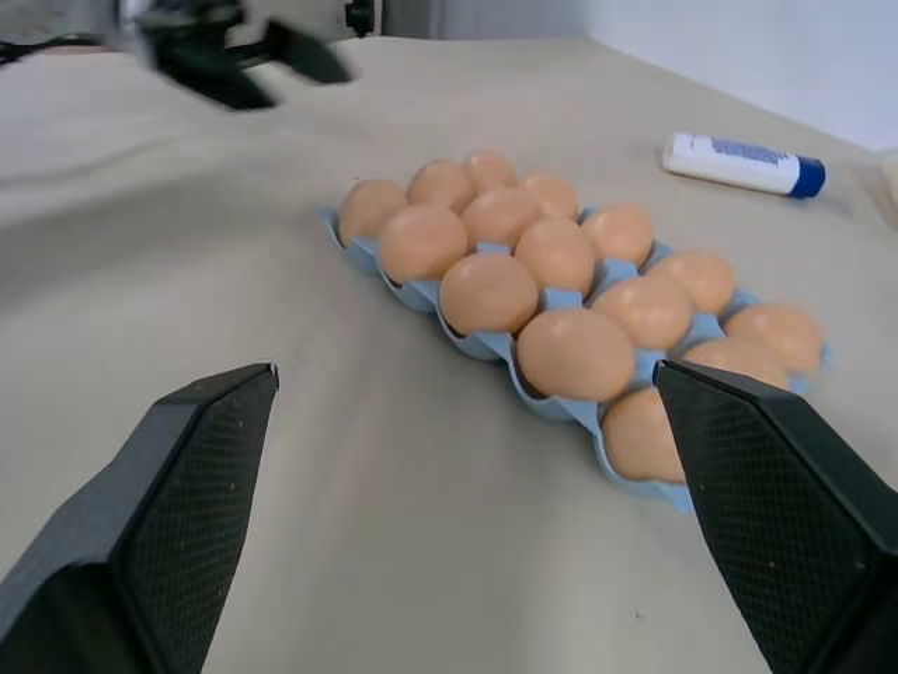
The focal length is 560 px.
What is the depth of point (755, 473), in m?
0.07
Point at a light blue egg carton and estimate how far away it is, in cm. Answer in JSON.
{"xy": [418, 294], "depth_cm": 28.1}
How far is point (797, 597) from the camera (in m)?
0.07
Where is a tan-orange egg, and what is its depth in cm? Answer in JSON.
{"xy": [640, 448], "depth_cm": 21.8}
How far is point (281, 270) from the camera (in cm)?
32.8
